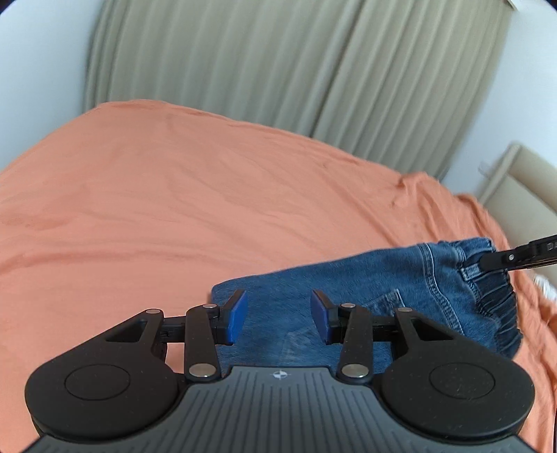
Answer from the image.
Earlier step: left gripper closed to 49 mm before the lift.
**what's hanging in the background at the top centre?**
a grey curtain

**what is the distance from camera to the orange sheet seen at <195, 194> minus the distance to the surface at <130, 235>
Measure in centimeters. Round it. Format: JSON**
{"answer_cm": 11}

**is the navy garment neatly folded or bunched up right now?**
bunched up

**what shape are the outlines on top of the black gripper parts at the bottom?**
round

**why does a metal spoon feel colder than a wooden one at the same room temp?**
Metal conducts heat away from your hand faster than wood does.

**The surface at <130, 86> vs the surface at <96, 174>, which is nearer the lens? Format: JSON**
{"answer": "surface at <96, 174>"}

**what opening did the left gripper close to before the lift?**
It closed to 49 mm.

